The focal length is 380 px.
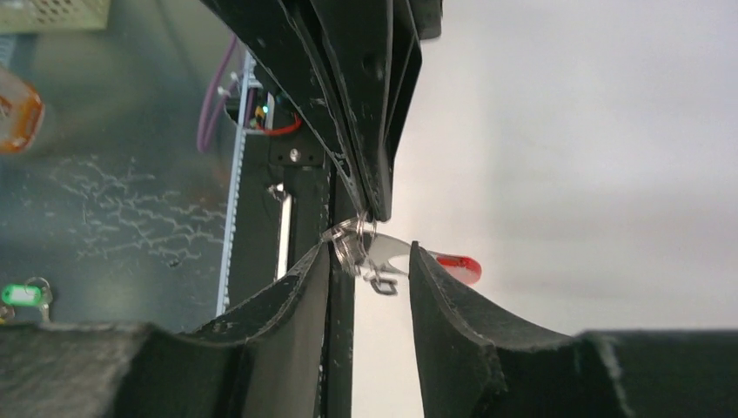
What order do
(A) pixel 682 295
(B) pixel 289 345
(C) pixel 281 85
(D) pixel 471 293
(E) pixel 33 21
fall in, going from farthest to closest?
1. (E) pixel 33 21
2. (A) pixel 682 295
3. (C) pixel 281 85
4. (D) pixel 471 293
5. (B) pixel 289 345

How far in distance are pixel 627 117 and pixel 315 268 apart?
57.0 centimetres

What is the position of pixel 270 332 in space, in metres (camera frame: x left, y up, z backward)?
(0.018, -0.022, -0.068)

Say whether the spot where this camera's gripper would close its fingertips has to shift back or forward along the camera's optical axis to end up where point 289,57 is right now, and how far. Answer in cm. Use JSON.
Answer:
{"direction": "back", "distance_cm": 3.6}

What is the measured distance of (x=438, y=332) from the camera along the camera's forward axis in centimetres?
8.5

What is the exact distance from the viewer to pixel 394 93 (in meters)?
0.146

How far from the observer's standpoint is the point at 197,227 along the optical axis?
468 millimetres

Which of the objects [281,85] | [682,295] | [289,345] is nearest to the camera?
[289,345]

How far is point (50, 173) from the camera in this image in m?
0.484

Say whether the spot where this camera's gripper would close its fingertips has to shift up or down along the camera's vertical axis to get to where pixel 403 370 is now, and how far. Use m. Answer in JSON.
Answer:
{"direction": "down", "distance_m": 0.171}

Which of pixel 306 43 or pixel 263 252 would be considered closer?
pixel 306 43

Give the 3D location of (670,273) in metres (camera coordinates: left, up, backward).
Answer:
(-0.374, -0.080, -0.465)

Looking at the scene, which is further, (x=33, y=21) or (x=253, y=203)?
(x=33, y=21)

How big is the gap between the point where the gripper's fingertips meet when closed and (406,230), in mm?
330

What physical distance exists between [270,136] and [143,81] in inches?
8.06

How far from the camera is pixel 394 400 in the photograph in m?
0.427

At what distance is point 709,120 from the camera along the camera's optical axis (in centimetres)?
51.8

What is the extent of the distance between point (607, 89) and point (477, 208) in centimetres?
26.5

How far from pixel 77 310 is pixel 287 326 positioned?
50.5 centimetres

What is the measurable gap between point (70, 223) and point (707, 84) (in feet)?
2.901

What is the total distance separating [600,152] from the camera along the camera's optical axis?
505 mm

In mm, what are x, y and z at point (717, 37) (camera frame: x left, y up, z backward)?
(-512, 254, -552)

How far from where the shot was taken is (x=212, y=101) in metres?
0.515

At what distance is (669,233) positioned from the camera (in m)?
0.477

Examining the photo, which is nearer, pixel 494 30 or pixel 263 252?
pixel 263 252

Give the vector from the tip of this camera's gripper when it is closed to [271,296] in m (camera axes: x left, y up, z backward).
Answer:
(0.023, -0.004, 0.058)

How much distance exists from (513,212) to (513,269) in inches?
2.86
